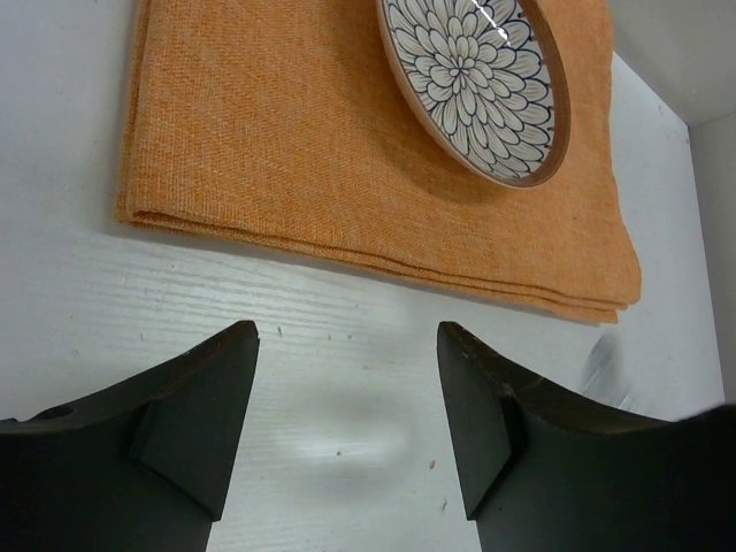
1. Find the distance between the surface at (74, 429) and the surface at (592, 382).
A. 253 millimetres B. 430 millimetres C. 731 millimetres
B. 430 millimetres
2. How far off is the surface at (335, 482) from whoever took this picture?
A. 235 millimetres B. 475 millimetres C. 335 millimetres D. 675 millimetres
A. 235 millimetres
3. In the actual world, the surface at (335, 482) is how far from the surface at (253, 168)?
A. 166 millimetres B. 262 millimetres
A. 166 millimetres
